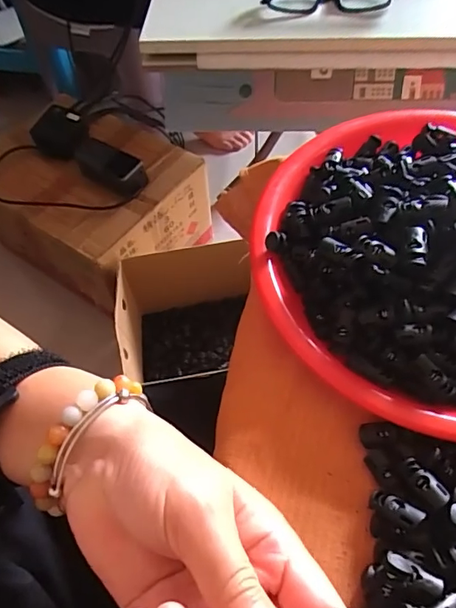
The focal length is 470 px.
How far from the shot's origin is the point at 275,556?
180 mm

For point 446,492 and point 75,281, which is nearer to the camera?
point 446,492

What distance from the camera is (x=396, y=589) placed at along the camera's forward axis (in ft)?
0.708

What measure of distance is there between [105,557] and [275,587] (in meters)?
0.073

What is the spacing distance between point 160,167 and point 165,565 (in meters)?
0.754

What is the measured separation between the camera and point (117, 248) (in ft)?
2.472

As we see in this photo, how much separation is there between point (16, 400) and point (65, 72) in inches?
43.63

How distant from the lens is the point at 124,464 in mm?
189

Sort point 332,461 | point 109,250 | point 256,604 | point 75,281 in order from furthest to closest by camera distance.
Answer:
1. point 75,281
2. point 109,250
3. point 332,461
4. point 256,604

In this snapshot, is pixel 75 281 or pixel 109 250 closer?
pixel 109 250

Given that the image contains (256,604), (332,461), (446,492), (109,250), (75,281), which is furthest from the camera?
(75,281)

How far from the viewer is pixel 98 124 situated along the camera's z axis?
0.903 metres

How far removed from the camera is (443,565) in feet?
0.737

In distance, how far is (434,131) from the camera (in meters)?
0.381

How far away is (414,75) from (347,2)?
128 mm

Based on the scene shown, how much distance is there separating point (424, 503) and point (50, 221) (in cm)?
71.2

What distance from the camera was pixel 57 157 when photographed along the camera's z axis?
2.824 ft

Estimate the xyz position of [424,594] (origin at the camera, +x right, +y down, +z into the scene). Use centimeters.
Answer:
(9.1, 13.6, 21.7)

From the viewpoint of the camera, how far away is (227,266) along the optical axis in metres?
0.794

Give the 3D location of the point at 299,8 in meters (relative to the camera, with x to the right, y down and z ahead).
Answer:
(0.072, -0.301, 0.503)

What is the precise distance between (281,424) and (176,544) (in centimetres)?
12.4

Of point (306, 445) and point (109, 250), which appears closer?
point (306, 445)

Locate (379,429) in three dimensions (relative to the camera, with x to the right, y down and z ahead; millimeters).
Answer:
(85, 72, 268)
